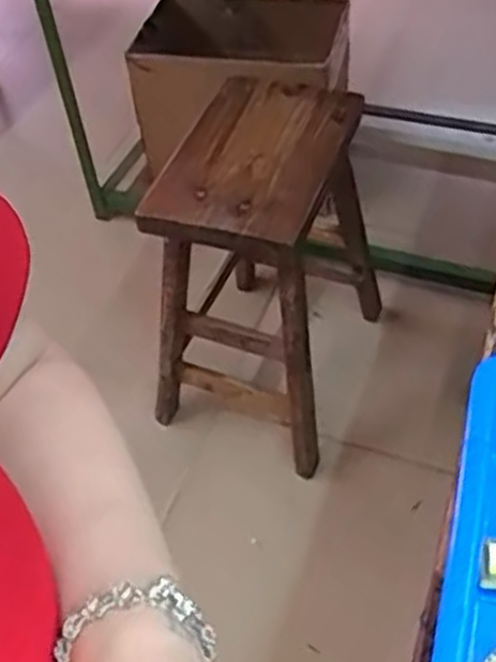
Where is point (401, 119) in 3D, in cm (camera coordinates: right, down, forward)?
(33.9, -46.9, 173.2)

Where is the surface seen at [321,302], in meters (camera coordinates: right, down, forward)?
(0.132, -0.052, 1.414)

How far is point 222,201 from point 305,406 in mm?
346

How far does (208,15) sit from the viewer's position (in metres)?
1.463

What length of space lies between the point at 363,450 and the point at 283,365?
0.792 ft

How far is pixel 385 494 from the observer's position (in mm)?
1202

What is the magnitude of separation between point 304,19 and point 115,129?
1.351 feet

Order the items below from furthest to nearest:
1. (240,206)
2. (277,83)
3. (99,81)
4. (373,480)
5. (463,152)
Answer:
1. (463,152)
2. (99,81)
3. (373,480)
4. (277,83)
5. (240,206)

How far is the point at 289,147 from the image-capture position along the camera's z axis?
994 millimetres

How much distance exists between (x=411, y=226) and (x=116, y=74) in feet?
2.273

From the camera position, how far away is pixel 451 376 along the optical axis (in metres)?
1.250

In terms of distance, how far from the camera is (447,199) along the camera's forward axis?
1.641m

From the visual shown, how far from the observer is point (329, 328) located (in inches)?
55.35

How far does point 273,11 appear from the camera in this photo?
1422 mm

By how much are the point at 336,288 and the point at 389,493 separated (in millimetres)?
376

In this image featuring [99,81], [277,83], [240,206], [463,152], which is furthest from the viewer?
[463,152]

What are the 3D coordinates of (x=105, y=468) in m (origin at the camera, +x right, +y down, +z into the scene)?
(-0.057, 0.055, 0.322)

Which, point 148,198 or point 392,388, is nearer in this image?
point 148,198

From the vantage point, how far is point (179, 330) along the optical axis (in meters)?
1.157

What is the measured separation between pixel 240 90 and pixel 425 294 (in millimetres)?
493

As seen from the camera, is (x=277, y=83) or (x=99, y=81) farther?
(x=99, y=81)

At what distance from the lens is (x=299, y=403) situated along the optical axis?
3.749ft

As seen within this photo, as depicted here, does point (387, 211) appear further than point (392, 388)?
Yes
